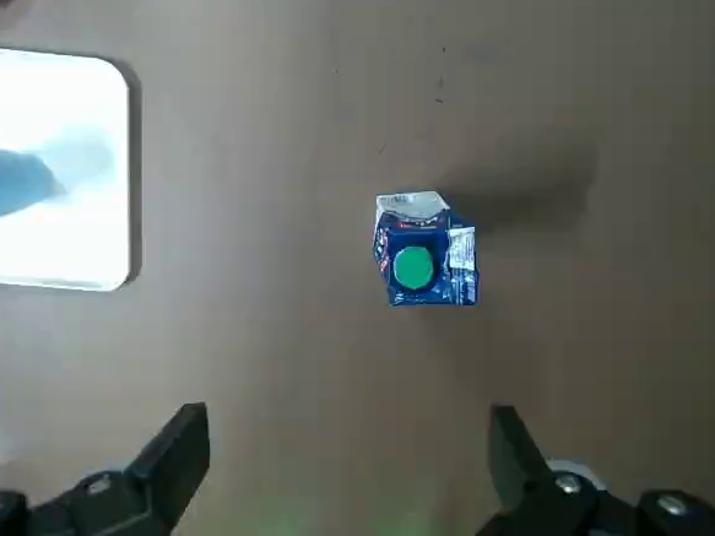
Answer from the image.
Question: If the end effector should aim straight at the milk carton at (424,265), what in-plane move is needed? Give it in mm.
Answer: 45 millimetres to the right; 11 millimetres up

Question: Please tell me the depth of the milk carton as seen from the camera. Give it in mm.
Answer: about 381 millimetres

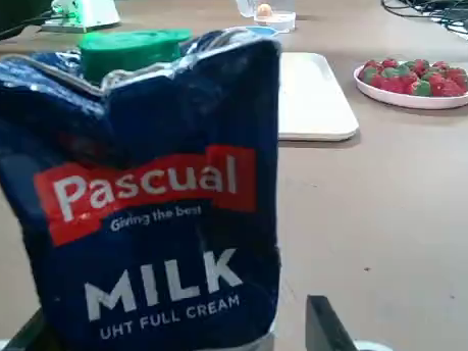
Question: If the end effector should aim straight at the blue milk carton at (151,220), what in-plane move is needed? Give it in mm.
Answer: 7 millimetres to the left; 46 millimetres up

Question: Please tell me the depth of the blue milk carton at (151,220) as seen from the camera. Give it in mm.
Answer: about 97 millimetres

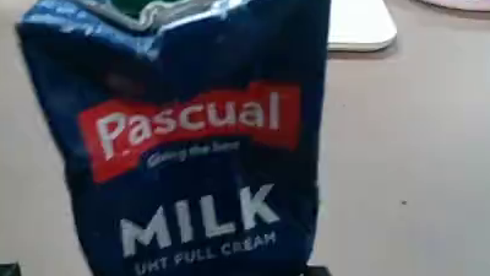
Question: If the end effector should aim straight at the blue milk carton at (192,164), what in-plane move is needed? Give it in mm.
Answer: 9 millimetres to the right; 44 millimetres up

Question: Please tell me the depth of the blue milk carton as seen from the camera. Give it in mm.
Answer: about 115 millimetres

